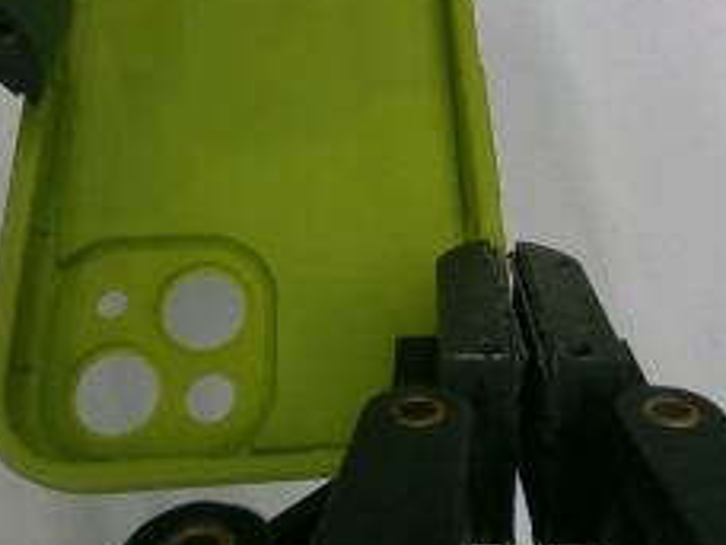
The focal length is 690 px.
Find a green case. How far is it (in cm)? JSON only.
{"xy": [256, 167], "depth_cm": 10.1}
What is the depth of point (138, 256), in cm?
9.5
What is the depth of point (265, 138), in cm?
10.4
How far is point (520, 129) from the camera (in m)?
0.235
